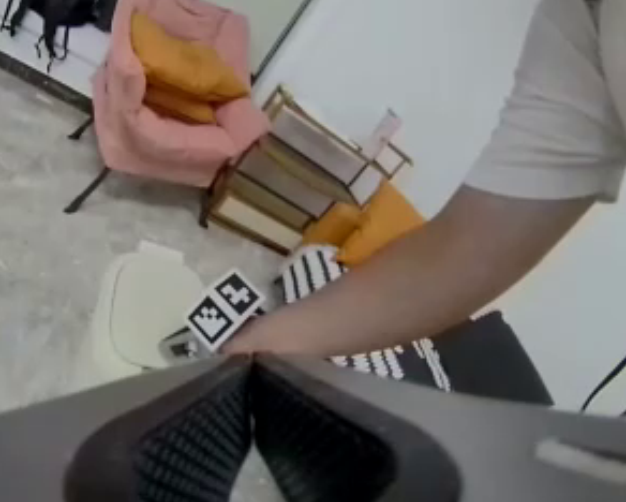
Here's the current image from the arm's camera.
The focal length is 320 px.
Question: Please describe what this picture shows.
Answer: A gripper's dark jaws are in the foreground of a room where a person's arm reaches down near a pale container, with an armchair, cushions and a shelf unit behind.

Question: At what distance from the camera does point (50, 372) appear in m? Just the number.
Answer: 0.650

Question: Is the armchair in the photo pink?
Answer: Yes, it is pink.

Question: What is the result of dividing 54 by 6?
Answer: Nine.

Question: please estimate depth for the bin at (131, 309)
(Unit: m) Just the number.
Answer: 0.524

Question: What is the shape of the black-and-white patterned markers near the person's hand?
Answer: Square.

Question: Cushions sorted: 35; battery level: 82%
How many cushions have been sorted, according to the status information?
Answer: According to the status information, 35 cushions have been sorted.

